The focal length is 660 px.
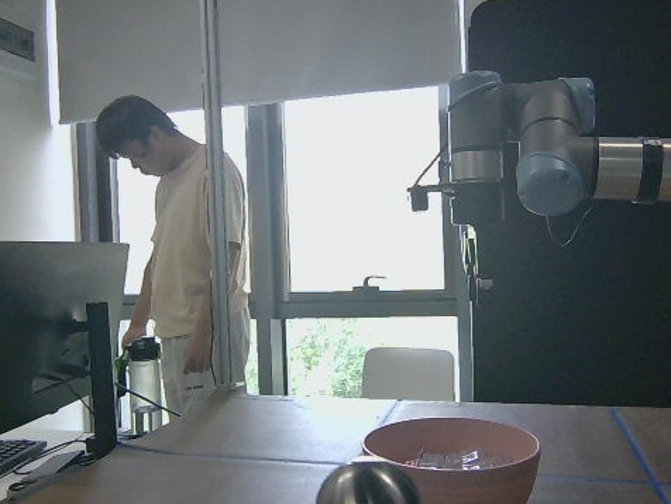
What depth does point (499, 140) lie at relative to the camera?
913mm

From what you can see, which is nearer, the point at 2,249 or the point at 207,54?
the point at 2,249

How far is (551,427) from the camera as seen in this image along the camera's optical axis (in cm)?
112.4

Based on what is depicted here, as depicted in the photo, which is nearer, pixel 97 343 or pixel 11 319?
pixel 11 319

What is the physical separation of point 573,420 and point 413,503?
3.657 ft

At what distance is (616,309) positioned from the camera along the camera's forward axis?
2.107 meters

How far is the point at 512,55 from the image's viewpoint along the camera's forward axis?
2.277 m

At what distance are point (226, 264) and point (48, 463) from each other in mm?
536

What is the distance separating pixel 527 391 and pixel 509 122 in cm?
147.1

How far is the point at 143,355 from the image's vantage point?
4.712 feet

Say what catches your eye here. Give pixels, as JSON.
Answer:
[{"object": "person", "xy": [186, 266]}]

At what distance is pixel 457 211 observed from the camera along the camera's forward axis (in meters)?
0.922

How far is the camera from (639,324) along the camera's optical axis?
2.089 m

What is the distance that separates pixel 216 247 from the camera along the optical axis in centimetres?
148.0

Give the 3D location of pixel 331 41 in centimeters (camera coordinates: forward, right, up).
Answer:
(258.6, -1.4, 82.7)

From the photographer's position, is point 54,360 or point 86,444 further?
point 86,444

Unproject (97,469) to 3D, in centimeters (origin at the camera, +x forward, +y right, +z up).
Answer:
(97.9, -35.7, -32.6)

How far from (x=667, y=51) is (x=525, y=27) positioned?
1.511ft
